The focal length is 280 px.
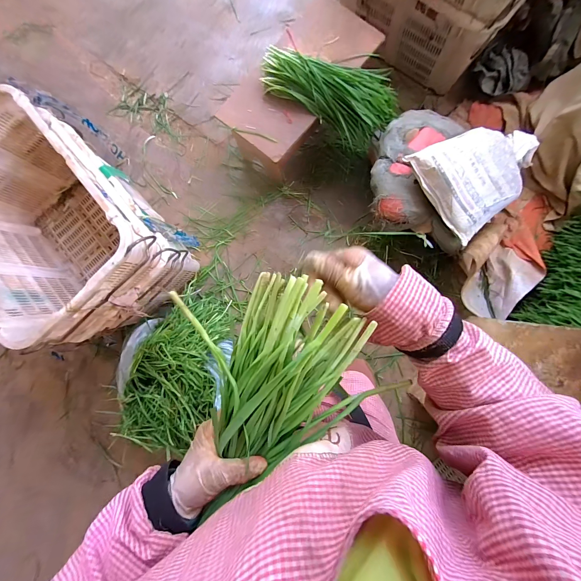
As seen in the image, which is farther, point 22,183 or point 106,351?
point 106,351

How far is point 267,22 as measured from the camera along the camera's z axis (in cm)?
132.0

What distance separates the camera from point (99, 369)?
125.5 cm

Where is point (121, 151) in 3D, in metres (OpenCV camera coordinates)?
(-0.790, -0.648, 1.290)

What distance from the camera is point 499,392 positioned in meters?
0.247

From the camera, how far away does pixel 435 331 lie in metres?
0.245

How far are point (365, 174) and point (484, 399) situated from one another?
1154 millimetres

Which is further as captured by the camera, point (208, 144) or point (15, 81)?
point (208, 144)

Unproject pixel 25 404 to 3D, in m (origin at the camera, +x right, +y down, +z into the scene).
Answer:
(-1.216, 0.522, 1.265)

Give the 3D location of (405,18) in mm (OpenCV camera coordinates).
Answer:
(419, -994, 1008)

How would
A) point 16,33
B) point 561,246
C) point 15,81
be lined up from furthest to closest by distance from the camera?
point 16,33 → point 561,246 → point 15,81

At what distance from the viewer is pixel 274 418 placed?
275 mm

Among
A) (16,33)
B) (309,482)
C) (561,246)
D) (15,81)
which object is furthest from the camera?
(16,33)

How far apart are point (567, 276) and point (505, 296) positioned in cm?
18.6

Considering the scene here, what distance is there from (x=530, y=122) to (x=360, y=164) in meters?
0.637

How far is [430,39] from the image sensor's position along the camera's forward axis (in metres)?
1.015

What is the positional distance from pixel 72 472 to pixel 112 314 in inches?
36.23

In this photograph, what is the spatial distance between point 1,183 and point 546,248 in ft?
6.787

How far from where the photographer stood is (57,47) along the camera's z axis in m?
1.408

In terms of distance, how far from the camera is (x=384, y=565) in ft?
0.519

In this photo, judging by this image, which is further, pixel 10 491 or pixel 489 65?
pixel 10 491

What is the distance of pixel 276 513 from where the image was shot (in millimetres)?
192

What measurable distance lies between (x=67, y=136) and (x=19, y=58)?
1.171 metres
